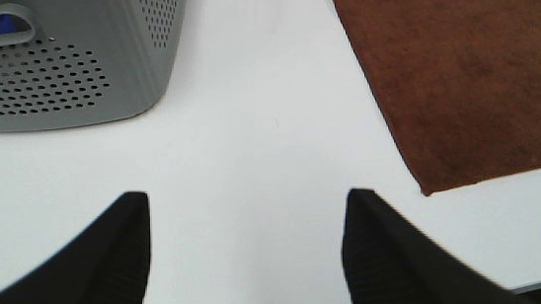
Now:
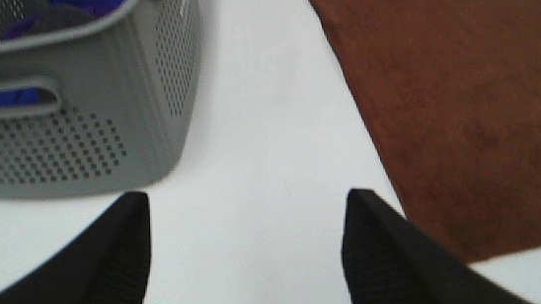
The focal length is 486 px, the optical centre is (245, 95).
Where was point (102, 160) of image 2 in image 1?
[84, 93]
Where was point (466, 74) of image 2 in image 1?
[461, 4]
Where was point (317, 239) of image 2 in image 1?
[306, 169]
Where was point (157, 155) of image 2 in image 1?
[141, 89]
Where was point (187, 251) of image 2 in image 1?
[174, 183]
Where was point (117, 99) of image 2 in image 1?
[96, 26]
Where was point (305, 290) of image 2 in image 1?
[293, 218]
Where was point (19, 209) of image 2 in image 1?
[1, 146]
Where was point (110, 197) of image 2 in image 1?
[94, 133]
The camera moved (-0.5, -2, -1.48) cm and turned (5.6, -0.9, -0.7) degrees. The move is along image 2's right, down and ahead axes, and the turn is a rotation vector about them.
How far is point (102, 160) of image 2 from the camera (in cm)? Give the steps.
In image 1: (84, 93)
Lens distortion: small
Corrected for the turn = (84, 93) rotated by (-5.6, 0.9, 0.7) degrees = (92, 139)
Shift in y = 139 − 160 = -21 px
Pixels from centre = 139 − 95 = 44 px
Depth = (focal length × move down − pixels from centre × move ahead) / shift = (486 × (-2) − 44 × (-1.48)) / (-21) = (-972 − (-65.12)) / (-21) = -906.88 / (-21) = 43.2 cm
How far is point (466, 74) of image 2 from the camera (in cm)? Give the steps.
In image 1: (461, 4)
Lens distortion: small
Corrected for the turn = (461, 4) rotated by (-5.6, 0.9, 0.7) degrees = (468, 55)
Shift in y = 55 − 74 = -19 px
Pixels from centre = 55 − 95 = -40 px
Depth = (focal length × move down − pixels from centre × move ahead) / shift = (486 × (-2) − (-40) × (-1.48)) / (-19) = (-972 − 59.2) / (-19) = -1031.2 / (-19) = 54.3 cm
